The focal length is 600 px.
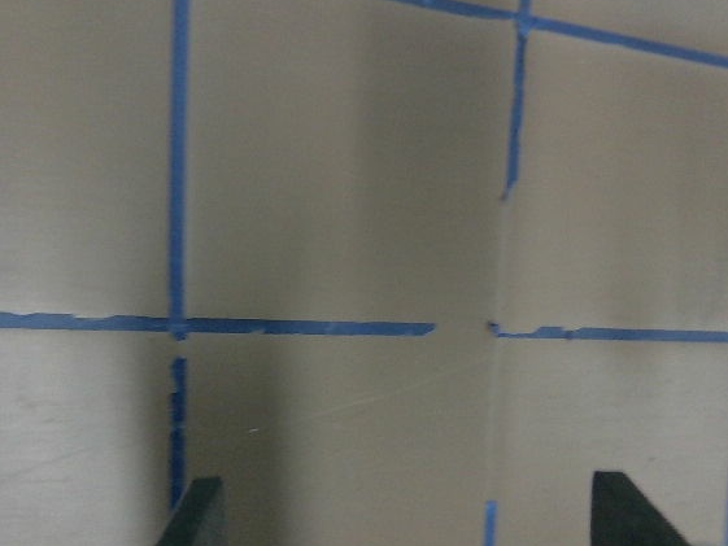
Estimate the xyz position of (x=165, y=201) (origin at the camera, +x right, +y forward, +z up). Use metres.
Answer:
(-0.141, 0.424, 0.051)

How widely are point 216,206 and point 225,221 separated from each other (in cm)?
1.2

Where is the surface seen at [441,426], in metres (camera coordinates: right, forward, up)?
(0.062, 0.478, -0.122)

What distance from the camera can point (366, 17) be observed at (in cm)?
44.6

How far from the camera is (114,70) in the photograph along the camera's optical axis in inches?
16.32

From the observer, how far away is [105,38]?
1.354 ft

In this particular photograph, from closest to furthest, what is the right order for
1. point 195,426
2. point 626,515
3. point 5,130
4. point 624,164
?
point 626,515 → point 5,130 → point 195,426 → point 624,164

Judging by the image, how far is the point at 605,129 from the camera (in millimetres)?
483

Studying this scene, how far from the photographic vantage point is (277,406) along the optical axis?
0.457 meters

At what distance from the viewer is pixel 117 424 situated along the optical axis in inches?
16.83

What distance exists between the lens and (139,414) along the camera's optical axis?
429 millimetres

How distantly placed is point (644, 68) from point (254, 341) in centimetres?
37.6

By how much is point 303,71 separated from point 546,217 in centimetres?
22.0

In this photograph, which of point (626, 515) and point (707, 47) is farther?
point (707, 47)

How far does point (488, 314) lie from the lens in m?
0.478

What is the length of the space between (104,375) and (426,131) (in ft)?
0.969

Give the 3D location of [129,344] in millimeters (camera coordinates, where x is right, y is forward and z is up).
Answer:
(-166, 424, -51)

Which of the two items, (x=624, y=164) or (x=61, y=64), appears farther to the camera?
(x=624, y=164)

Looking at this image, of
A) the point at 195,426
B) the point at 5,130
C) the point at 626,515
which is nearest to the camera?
the point at 626,515

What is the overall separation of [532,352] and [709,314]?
16.0cm

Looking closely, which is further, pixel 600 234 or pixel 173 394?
pixel 600 234

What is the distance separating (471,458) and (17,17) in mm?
462

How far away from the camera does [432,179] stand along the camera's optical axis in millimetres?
463
